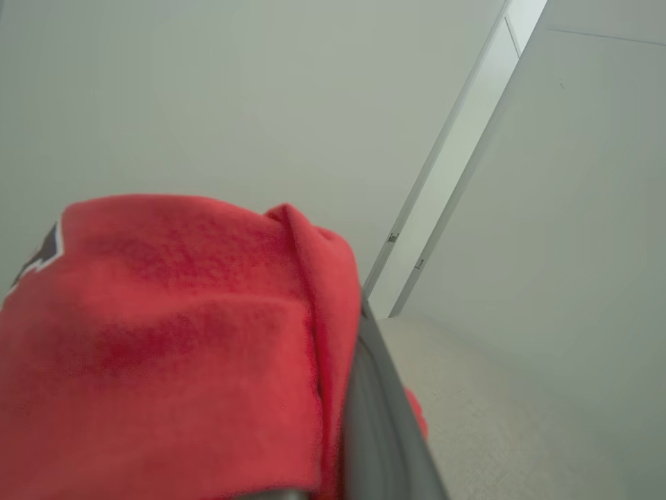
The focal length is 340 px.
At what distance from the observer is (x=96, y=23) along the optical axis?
41.0cm

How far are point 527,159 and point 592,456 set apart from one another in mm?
643

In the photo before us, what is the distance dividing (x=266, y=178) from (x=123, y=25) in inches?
13.76

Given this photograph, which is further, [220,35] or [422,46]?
[422,46]

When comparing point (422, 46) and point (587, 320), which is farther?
point (422, 46)

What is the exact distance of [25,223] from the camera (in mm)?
457

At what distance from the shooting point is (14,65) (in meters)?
0.374

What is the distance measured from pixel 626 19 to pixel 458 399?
2.972ft

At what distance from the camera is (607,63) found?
73.9cm

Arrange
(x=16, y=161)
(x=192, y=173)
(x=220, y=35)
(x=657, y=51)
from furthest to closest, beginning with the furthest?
1. (x=657, y=51)
2. (x=192, y=173)
3. (x=220, y=35)
4. (x=16, y=161)

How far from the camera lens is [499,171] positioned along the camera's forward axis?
0.879 metres

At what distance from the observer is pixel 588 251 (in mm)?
741

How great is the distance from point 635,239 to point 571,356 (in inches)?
11.05

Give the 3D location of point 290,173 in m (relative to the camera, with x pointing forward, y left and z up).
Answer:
(0.759, 0.097, 0.171)

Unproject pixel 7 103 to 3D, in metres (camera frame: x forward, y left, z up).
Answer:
(0.386, 0.395, 0.178)

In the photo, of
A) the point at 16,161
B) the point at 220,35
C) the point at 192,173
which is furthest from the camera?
the point at 192,173

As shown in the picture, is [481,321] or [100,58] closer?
[100,58]

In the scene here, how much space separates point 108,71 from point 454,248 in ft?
2.818

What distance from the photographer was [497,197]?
34.19 inches

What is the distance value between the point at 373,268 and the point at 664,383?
0.779 meters

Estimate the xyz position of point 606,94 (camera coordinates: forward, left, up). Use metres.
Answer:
(0.735, -0.611, 0.347)

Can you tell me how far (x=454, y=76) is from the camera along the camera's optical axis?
0.953m

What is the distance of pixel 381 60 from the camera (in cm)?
78.4
